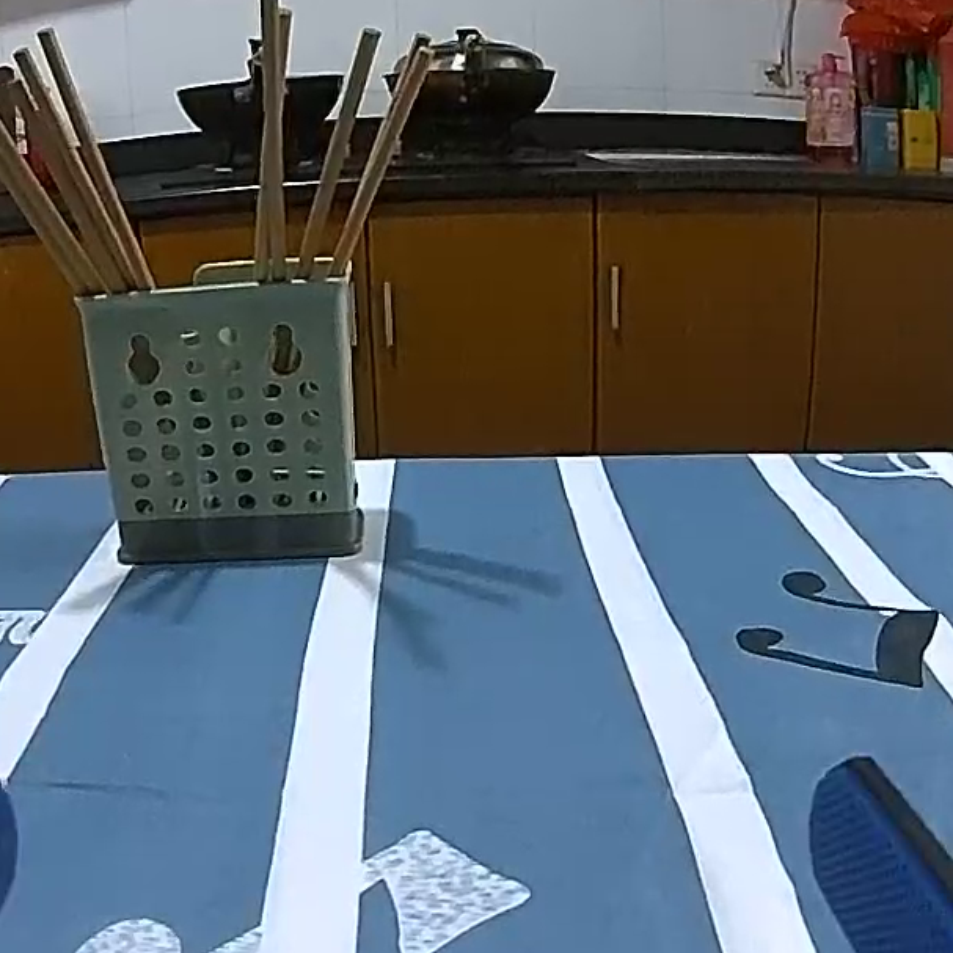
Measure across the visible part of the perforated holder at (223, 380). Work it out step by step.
Physical span: about 13.1 cm
Opposite edges: (97, 418), (351, 405)
Span in the image = sqrt((351 - 97)^2 + (418 - 405)^2) = 254 px
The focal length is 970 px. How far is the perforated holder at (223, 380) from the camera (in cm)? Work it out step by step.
Depth = focal length * physical span / span in the image = 970 * 13.1 / 254 = 50.0 cm
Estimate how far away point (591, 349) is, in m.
1.654
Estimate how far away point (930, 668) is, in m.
0.374
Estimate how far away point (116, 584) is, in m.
0.479
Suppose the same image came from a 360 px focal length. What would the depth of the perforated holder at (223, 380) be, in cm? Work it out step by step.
Depth = focal length * physical span / span in the image = 360 * 13.1 / 254 = 18.6 cm
